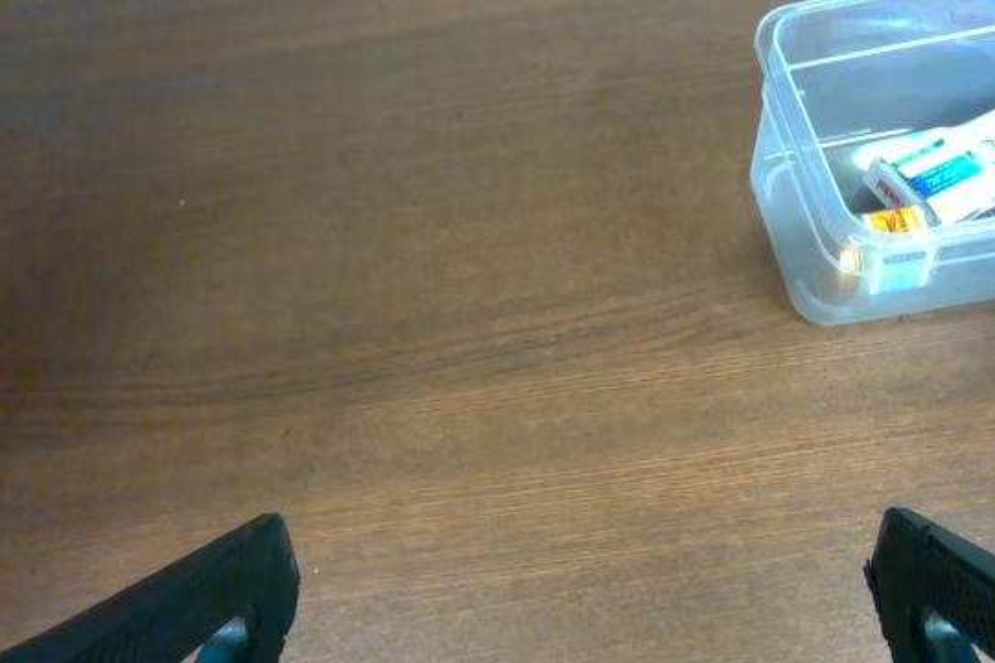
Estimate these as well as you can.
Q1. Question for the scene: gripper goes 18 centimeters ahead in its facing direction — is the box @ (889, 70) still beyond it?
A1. yep

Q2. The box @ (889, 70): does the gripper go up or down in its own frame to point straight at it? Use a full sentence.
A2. In the gripper's own frame, pointing straight at the box @ (889, 70) requires the gripper to move up.

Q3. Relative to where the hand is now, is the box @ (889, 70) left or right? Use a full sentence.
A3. To bring the tool in line with the box @ (889, 70), nudge it right.

